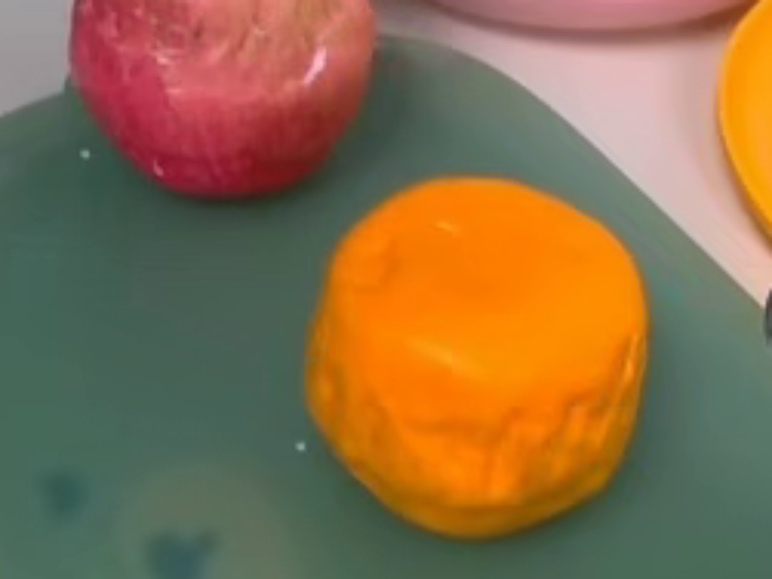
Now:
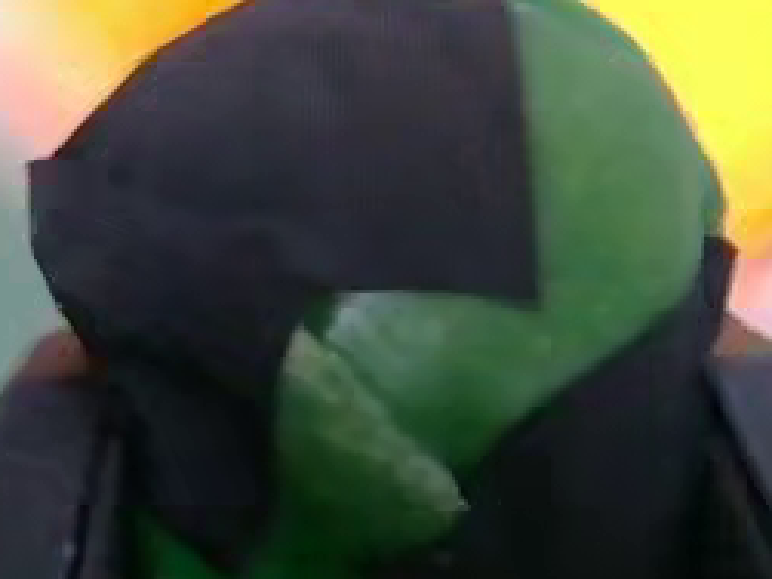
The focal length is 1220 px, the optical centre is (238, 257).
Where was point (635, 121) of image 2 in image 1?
moved
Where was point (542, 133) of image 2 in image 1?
moved
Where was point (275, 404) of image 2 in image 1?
moved
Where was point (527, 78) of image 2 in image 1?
moved
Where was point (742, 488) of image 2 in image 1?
on the gripper
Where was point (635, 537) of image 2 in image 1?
on the gripper
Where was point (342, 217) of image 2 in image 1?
moved
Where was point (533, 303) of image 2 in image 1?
moved
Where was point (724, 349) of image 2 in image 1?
on the gripper
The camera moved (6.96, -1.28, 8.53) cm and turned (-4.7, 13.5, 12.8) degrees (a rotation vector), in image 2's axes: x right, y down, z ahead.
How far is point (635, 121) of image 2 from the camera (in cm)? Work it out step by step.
Same point in image 1: it moved, so can't triangulate
Depth ≈ 7.0 cm
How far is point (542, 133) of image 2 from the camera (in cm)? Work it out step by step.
Same point in image 1: it moved, so can't triangulate
Depth ≈ 6.7 cm
